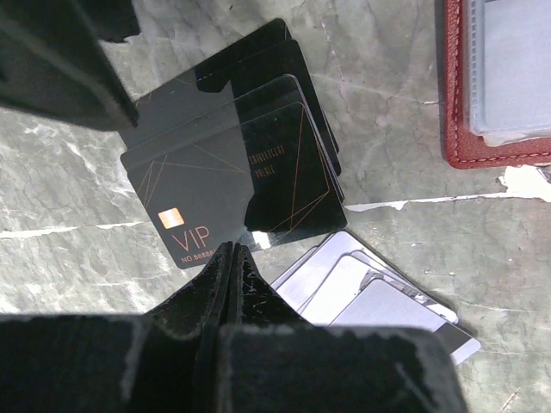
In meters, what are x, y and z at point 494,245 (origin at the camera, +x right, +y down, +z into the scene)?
(0.084, 0.015, 0.147)

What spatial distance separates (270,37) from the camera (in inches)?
5.14

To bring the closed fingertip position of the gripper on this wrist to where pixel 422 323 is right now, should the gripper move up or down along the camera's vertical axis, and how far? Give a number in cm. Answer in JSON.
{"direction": "down", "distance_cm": 3.2}

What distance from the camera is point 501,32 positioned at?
0.111 metres

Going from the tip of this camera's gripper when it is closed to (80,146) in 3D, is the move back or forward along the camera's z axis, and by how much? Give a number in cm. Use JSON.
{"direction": "forward", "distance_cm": 2.1}

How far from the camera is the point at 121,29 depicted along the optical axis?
0.384 ft

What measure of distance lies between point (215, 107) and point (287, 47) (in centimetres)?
3.5

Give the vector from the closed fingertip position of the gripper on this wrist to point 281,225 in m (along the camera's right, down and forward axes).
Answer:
(0.018, -0.010, 0.008)

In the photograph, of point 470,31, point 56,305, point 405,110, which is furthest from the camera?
point 56,305

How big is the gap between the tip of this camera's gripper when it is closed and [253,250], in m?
0.019

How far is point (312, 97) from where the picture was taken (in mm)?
135

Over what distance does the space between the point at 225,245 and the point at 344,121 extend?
6.4cm

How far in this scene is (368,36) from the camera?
0.127 m

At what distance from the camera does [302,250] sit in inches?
6.53

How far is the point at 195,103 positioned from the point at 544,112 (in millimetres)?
117

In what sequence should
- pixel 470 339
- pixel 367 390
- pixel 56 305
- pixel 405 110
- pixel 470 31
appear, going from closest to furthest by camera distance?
pixel 367 390
pixel 470 31
pixel 405 110
pixel 470 339
pixel 56 305

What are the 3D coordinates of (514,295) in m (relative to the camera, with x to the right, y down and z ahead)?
(0.095, 0.036, 0.154)

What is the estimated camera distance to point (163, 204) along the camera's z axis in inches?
6.58

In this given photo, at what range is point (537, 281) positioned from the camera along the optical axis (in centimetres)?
15.0

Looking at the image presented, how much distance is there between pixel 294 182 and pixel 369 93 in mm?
43

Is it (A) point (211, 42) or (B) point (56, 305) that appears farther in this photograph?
(B) point (56, 305)

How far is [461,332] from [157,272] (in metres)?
0.144

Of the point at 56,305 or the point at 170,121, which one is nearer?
the point at 170,121

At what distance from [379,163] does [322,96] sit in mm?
33

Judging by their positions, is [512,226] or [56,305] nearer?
[512,226]

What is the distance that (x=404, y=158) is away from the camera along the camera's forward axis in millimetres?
141

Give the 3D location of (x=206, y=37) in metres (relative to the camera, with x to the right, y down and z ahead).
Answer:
(-0.026, -0.063, 0.138)
